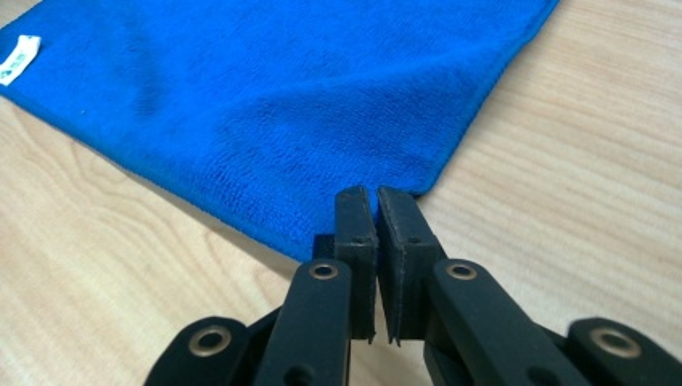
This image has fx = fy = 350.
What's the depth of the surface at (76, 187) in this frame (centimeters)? 16.3
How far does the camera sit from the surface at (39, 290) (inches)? 5.6
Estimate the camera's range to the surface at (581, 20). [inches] 6.7
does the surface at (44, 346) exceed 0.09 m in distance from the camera Yes
